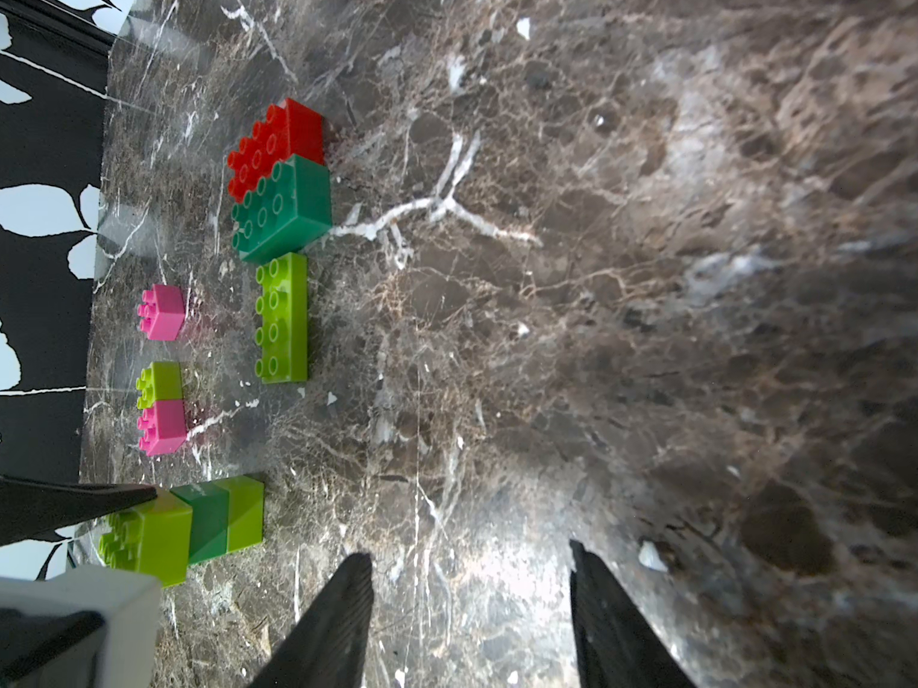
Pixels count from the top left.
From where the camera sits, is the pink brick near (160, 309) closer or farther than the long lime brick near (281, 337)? Farther
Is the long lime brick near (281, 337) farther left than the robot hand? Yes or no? Yes
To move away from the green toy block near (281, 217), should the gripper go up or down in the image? Down
